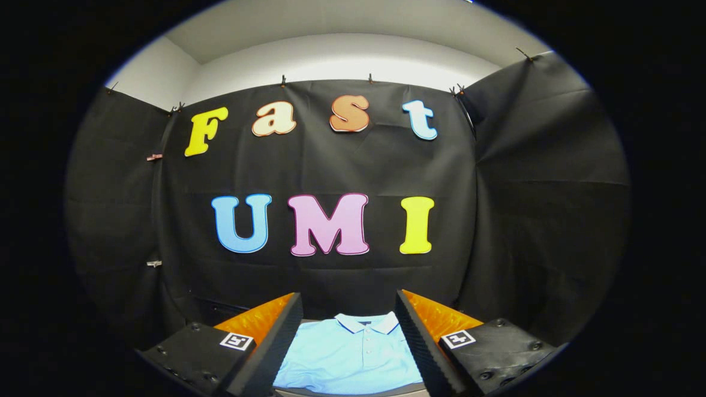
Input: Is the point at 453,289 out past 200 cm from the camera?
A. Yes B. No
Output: B
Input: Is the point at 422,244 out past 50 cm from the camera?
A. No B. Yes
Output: B
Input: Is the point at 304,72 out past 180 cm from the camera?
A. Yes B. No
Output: B
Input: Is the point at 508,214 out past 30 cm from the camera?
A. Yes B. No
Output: A
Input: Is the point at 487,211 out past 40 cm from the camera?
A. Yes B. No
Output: A
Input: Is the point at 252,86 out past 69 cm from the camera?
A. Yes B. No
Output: A
